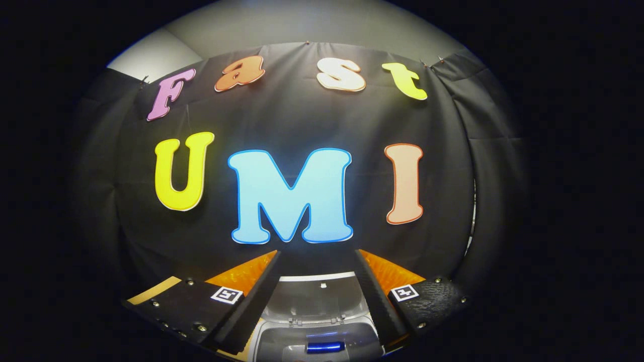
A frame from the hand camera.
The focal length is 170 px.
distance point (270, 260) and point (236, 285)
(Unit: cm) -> It comes to 6 cm.
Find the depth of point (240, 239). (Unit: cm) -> Somewhere near 41 cm.
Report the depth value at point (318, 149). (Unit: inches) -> It's about 17 in away.
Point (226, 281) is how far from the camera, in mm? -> I'd estimate 79 mm.
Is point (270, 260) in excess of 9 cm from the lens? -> Yes.
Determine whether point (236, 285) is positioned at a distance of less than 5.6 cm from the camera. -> No.
